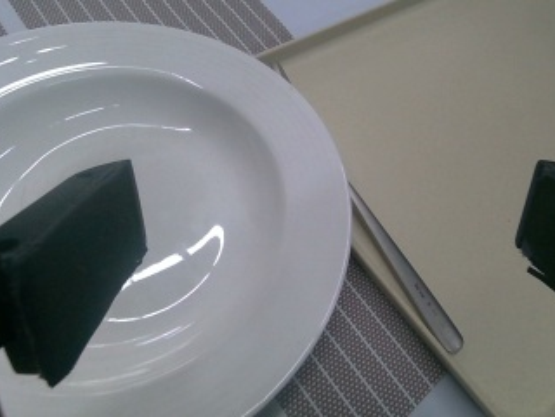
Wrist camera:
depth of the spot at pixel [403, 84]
256 millimeters.
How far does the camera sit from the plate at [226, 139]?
209 millimeters.
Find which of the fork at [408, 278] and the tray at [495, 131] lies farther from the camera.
The tray.
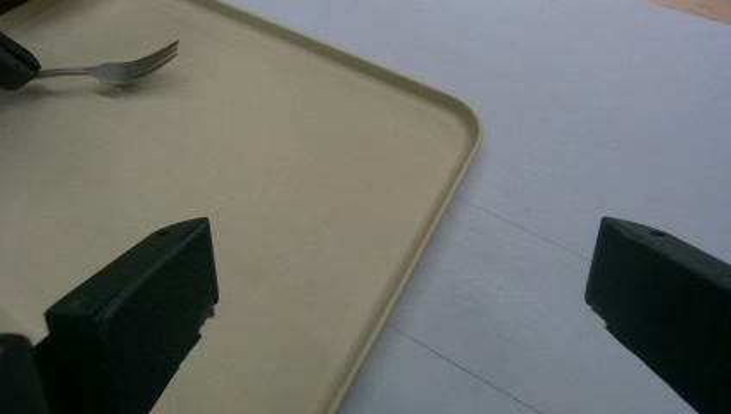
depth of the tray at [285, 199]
239 millimeters.
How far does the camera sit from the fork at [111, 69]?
274 millimeters.
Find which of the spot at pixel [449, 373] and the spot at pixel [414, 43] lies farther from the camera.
The spot at pixel [414, 43].
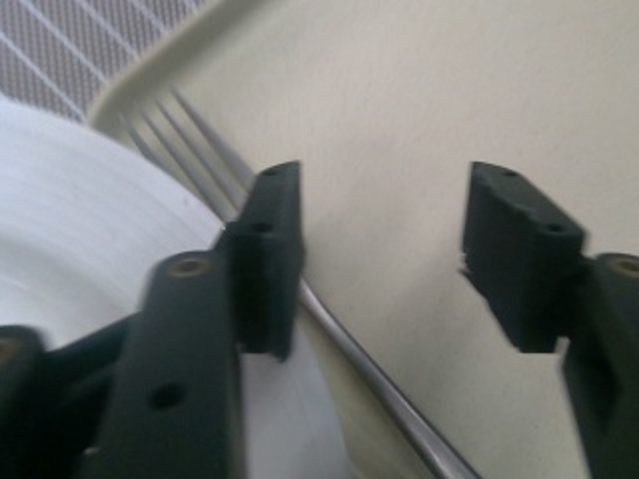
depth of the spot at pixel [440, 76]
141 millimeters.
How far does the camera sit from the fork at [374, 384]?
126 millimeters.
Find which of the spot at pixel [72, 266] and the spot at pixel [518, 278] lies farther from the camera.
The spot at pixel [72, 266].
